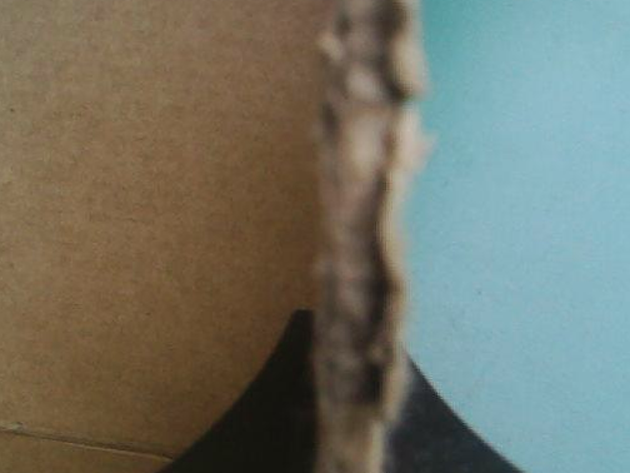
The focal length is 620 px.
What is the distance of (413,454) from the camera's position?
0.245 feet

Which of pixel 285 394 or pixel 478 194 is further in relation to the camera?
pixel 478 194

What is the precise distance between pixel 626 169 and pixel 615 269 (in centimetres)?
6.0

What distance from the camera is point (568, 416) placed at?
0.310 meters

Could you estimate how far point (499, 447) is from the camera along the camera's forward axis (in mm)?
308

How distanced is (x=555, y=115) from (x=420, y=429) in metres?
0.320

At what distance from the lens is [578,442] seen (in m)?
0.307

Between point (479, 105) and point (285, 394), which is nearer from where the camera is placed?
point (285, 394)

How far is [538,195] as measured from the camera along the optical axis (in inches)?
13.53

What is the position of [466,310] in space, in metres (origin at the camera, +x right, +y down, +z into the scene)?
(0.080, 0.039, 0.327)

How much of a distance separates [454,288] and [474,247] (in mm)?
26

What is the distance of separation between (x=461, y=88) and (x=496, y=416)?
18.5 centimetres

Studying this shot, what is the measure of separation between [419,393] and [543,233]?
27.3 centimetres

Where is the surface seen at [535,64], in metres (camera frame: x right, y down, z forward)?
(0.134, -0.104, 0.367)

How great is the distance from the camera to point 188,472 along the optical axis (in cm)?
7.0

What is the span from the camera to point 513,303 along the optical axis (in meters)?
0.327

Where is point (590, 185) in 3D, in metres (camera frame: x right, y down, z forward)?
(0.155, -0.029, 0.344)

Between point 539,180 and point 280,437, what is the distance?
30.4cm

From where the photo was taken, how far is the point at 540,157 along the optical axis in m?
0.350

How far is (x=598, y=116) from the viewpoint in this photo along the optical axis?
14.03 inches

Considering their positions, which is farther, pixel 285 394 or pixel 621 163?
pixel 621 163
